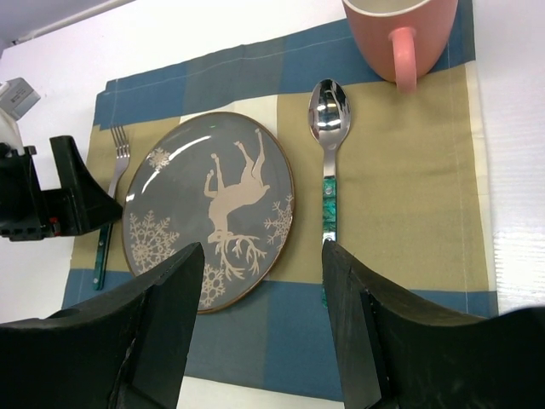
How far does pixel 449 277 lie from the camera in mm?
257

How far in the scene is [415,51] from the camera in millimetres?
253

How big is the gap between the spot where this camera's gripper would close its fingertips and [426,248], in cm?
17.5

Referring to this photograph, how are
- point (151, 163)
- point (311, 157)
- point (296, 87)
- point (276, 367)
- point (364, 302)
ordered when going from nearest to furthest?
point (364, 302) → point (276, 367) → point (311, 157) → point (296, 87) → point (151, 163)

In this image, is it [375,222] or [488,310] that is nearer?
[488,310]

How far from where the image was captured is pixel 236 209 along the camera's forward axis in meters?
0.34

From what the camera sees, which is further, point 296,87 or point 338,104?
point 296,87

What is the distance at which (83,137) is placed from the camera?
493 mm

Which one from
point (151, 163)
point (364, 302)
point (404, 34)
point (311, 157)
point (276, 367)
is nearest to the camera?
point (364, 302)

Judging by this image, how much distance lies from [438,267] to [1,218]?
38.7cm

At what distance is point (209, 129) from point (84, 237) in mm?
224

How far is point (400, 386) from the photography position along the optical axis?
0.06m

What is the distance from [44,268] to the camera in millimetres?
457

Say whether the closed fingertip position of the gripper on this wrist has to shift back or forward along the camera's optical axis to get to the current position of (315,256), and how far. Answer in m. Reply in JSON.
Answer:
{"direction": "forward", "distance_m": 0.156}

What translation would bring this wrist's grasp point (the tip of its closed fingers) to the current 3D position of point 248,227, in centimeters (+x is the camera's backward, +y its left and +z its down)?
(-18.2, 2.0, 0.1)

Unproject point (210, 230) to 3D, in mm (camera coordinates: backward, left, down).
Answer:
(-353, 66, 25)

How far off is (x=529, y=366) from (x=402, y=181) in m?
0.27

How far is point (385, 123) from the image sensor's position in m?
0.31

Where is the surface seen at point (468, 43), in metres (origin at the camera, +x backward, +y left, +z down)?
(-0.295, -0.173, -0.145)

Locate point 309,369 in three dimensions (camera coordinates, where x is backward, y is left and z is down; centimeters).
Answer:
(-28.4, -3.0, 13.8)

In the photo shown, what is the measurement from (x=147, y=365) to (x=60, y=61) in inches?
26.04

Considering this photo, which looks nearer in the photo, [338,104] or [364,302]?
[364,302]

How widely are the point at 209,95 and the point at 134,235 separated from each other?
18.8 cm

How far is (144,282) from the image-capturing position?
3.88 inches

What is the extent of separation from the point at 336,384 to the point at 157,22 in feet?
1.71

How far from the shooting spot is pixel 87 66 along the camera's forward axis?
536 mm

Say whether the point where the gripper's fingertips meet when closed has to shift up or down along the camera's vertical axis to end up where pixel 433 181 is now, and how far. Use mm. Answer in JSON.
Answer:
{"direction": "up", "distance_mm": 40}
